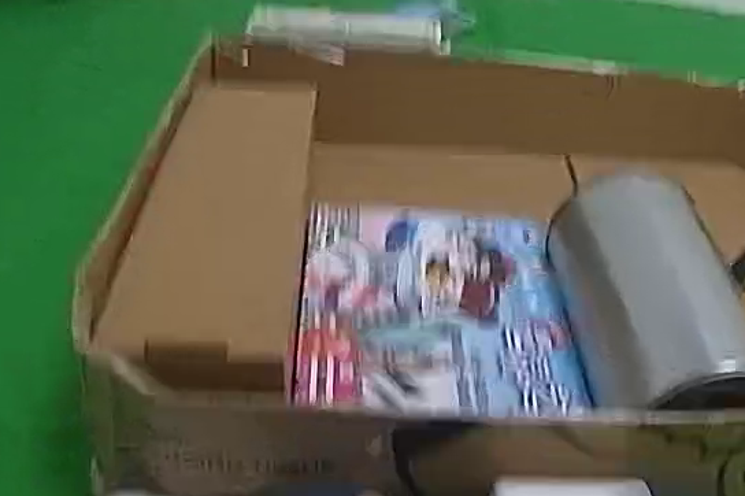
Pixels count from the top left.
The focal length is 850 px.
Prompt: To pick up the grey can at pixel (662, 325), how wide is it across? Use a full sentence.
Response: Width-wise, the grey can at pixel (662, 325) comes in at 7.6 centimetres.

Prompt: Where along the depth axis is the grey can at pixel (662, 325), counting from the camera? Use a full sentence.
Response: The grey can at pixel (662, 325) sits 34.7 centimetres from the camera.

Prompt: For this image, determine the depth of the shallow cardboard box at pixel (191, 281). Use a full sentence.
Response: The shallow cardboard box at pixel (191, 281) lies at roughly 35.1 centimetres from the camera.

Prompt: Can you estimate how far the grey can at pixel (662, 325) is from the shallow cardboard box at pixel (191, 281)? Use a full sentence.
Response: A string stretched from the shallow cardboard box at pixel (191, 281) to the grey can at pixel (662, 325) would measure 20.1 centimetres.

